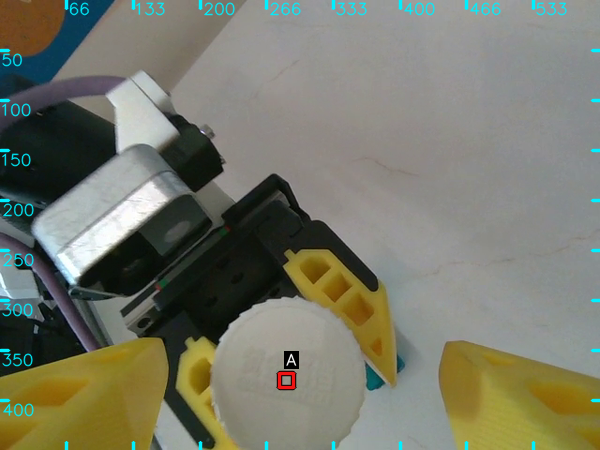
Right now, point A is 0.8 centimetres from the gripper tips.
